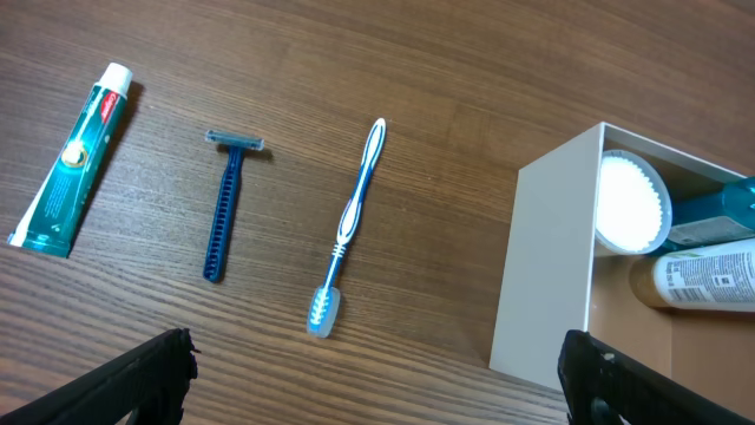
- What depth would a depth sensor at the camera report for the box at (564, 287)?
- 10 inches
- What depth would a depth sensor at the camera report for the teal toothpaste tube at (45, 229)?
- 10 inches
- What depth would a depth sensor at the camera report for the blue-white toothbrush at (323, 308)?
- 11 inches
- What depth would a depth sensor at the camera report for the white cap at (116, 77)?
- 11 inches
